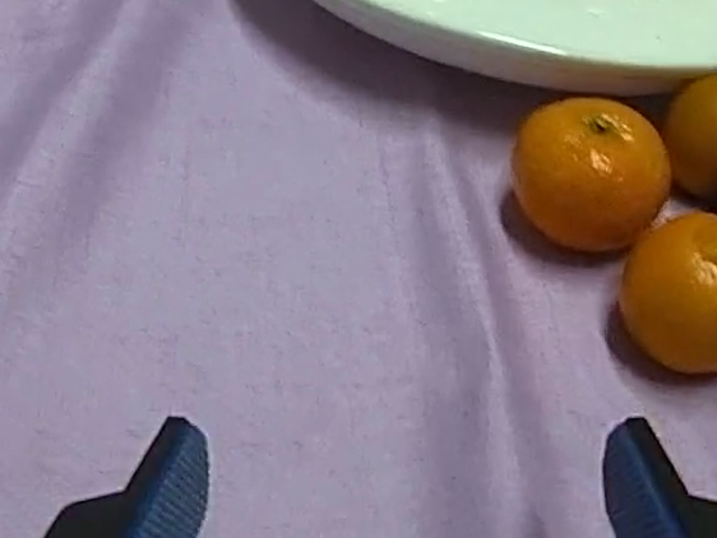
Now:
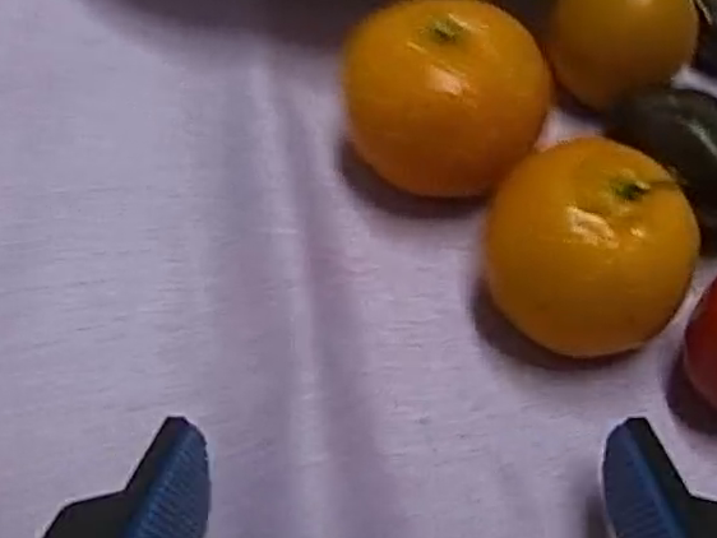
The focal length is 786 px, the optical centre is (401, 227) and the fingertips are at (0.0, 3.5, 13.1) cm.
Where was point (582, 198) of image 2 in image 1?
[703, 252]
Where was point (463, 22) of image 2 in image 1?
[612, 119]
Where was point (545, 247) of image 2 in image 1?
[677, 285]
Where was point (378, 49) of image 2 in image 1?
[549, 134]
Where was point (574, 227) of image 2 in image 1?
[698, 272]
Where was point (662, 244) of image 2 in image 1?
out of view
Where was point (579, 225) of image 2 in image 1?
[702, 270]
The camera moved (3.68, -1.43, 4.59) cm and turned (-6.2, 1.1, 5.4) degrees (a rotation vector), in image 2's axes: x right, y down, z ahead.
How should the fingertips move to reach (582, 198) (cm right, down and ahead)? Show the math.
In image 1: (703, 252)
Lens distortion: too large to triangulate
Estimated depth ≈ 13.0 cm
Right of the camera = (x − centre x) × depth ÷ focal length = (582 − 401) × 13.0 ÷ 786 = 3.0 cm
Down from the camera = (y − centre y) × depth ÷ focal length = (198 − 227) × 13.0 ÷ 786 = -0.5 cm
From the fingertips = (right, down, depth) − fingertips = (3.0, -0.5, 13.0) − (0.0, 3.5, 13.1) = (3.0, -4.0, -0.1) cm
If I closed now, would that point be between the fingertips? no
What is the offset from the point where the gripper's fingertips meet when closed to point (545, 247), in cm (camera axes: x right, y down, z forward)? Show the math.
In image 1: (677, 285)
Lens distortion: too large to triangulate
Estimated depth ≈ 13.0 cm
Right of the camera = (x − centre x) × depth ÷ focal length = (545 − 401) × 13.0 ÷ 786 = 2.4 cm
Down from the camera = (y − centre y) × depth ÷ focal length = (247 − 227) × 13.0 ÷ 786 = 0.3 cm
From the fingertips = (right, down, depth) − fingertips = (2.4, 0.3, 13.0) − (0.0, 3.5, 13.1) = (2.4, -3.2, -0.1) cm
If I closed now, would that point be between the fingertips? no
